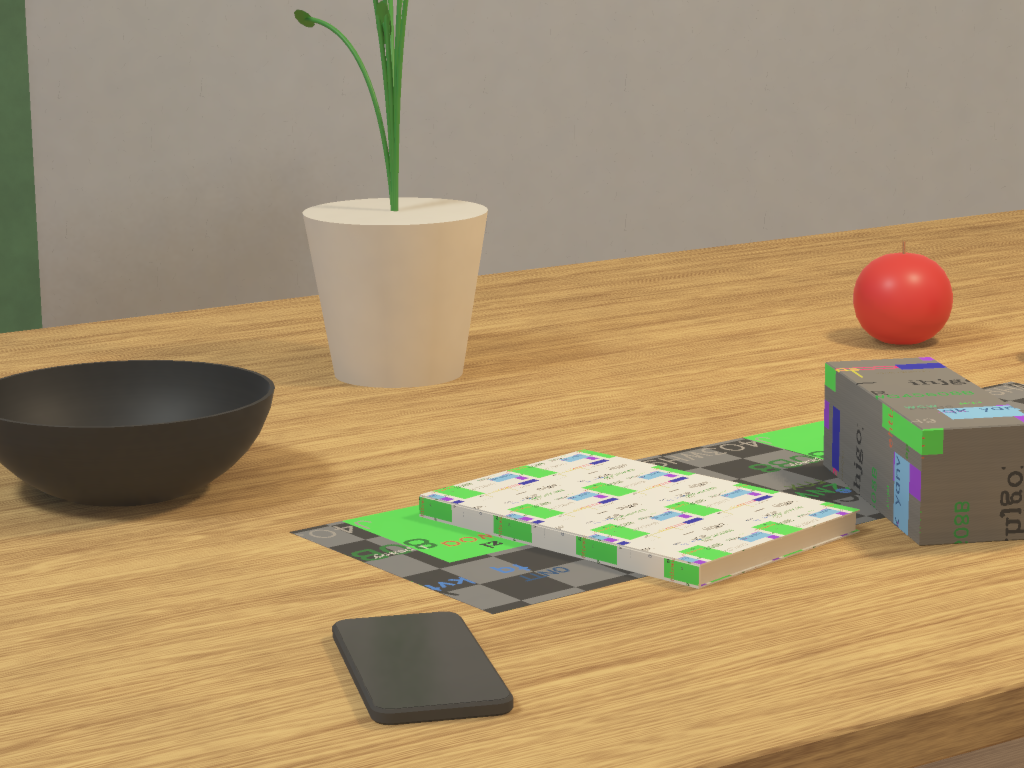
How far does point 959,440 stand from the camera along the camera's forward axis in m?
1.423

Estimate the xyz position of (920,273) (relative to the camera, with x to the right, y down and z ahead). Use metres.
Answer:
(0.334, -0.090, 1.970)

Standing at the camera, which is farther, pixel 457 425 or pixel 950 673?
pixel 457 425

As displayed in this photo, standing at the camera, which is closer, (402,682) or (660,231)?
(402,682)

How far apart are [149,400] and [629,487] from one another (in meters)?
0.356

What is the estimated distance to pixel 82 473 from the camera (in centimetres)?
149.1

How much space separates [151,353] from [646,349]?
0.411 meters

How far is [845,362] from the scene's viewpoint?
1.602m

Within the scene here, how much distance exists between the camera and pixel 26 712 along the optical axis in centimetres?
117.5

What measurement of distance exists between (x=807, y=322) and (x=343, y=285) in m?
0.464

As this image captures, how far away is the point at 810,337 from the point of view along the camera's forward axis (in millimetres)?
2040

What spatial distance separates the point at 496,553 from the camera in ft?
4.686

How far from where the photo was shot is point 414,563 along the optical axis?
1.410 meters

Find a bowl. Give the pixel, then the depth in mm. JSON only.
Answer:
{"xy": [129, 450], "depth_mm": 1480}

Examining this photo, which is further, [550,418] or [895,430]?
[550,418]

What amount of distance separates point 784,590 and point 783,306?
2.787ft

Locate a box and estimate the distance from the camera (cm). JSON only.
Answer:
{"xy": [926, 449], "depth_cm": 142.1}

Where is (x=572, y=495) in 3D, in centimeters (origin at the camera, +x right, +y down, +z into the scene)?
(3.8, 6.9, 150.0)

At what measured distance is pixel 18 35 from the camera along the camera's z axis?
295.0 centimetres
